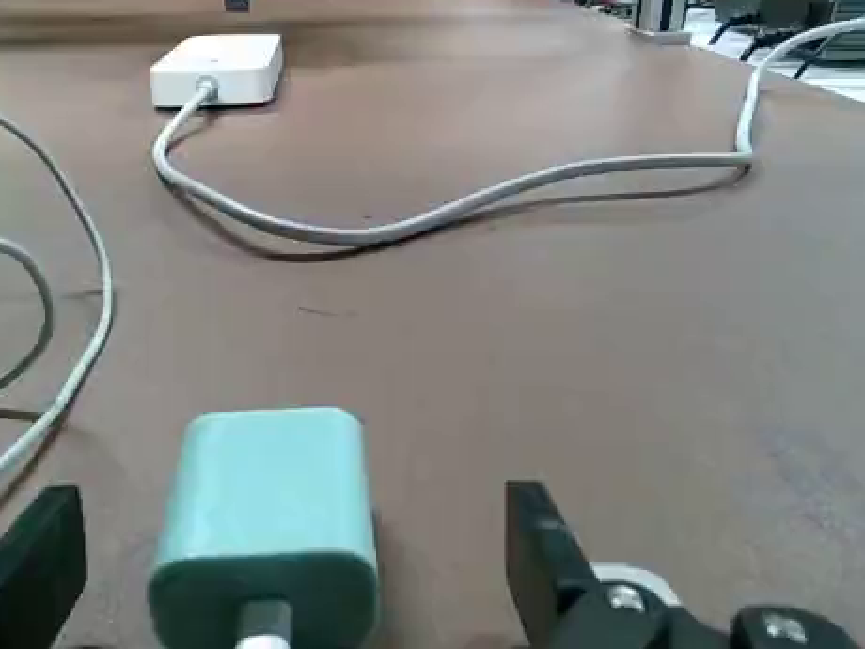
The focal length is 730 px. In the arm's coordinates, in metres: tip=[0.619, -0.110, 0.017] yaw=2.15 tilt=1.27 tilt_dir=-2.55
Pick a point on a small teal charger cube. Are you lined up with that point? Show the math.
Small teal charger cube: at (264, 520)
Going straight down, the gripper lands at: (301, 489)
Error right in the image: about -0.005 m
Error up in the image: about -0.017 m
Image right, in the arm's axes = (cos(yaw), sin(yaw)) = (cos(2.15), sin(2.15)) = (-0.547, 0.837)
Image up, in the arm's axes = (-sin(yaw), cos(yaw)) = (-0.837, -0.547)
Move = error right * image right + error up * image up = -0.005 * (-0.547, 0.837) + (-0.017) * (-0.837, -0.547) = (0.017, 0.005) m
Target = tip + move = (0.619, -0.110) + (0.017, 0.005) = (0.636, -0.105) m
Distance to move = sqrt(0.017^2 + 0.005^2) = 0.018 m
Lined up (within 0.02 m)? 0.018 < 0.02, so yes
